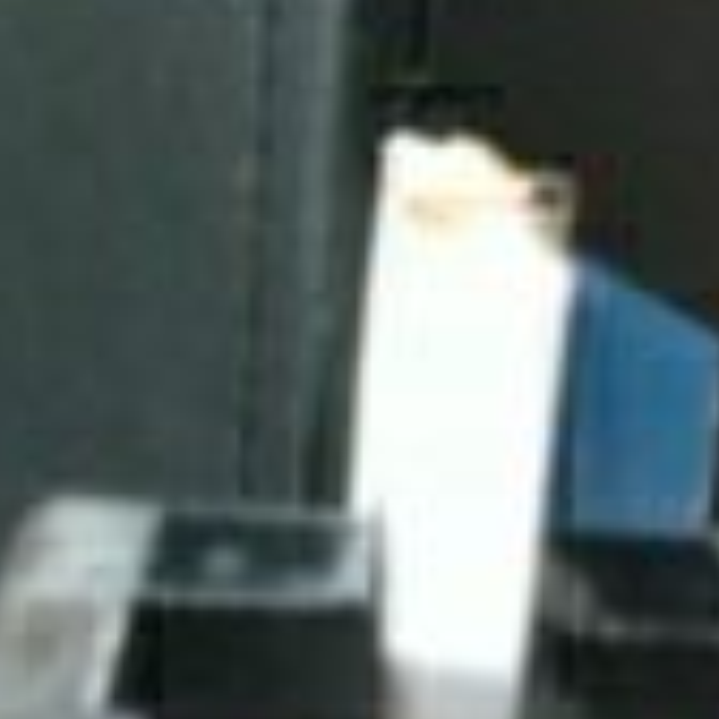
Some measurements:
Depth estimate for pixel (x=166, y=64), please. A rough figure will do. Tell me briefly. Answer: I'd estimate 79 mm.
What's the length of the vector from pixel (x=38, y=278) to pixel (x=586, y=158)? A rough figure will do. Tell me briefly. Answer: Around 39 mm, point to point.
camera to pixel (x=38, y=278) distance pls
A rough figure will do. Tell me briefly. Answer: Pixel (x=38, y=278) sits about 94 mm away.
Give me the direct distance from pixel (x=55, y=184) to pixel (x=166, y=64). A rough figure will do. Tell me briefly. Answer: Roughly 15 mm.
